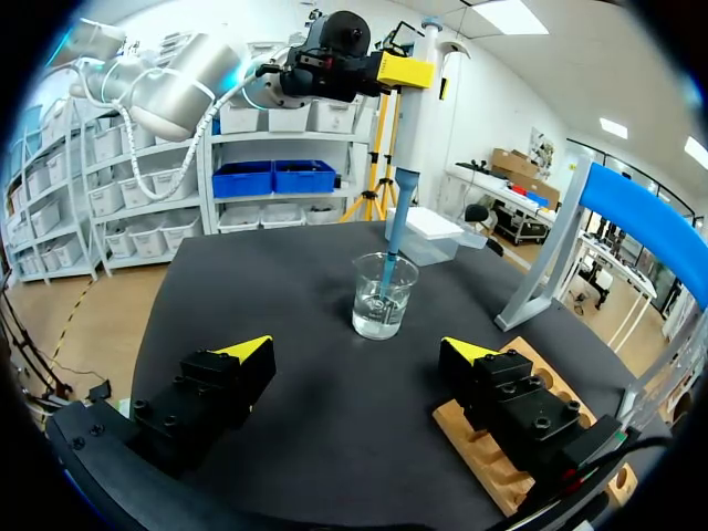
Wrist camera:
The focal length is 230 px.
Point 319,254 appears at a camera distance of 40.9 cm.
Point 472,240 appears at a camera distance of 47.0 cm.
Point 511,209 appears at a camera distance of 269.6 cm.
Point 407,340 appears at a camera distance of 26.1 cm.
